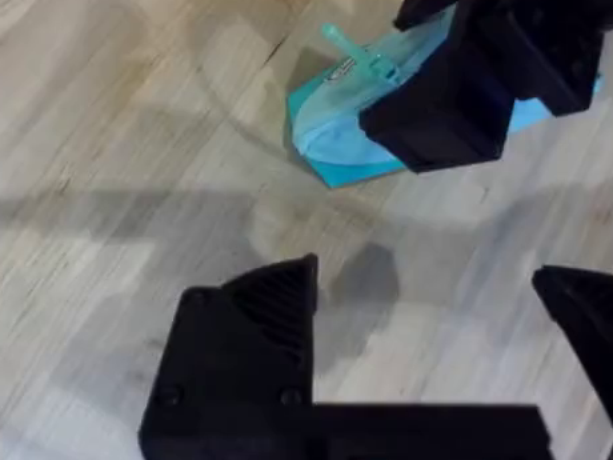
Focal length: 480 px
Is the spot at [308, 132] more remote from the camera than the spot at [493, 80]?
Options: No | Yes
Yes
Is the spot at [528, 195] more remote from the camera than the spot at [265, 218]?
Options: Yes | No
Yes
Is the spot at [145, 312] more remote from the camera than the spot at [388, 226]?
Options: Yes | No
No
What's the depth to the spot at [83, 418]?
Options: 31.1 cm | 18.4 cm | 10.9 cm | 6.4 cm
31.1 cm
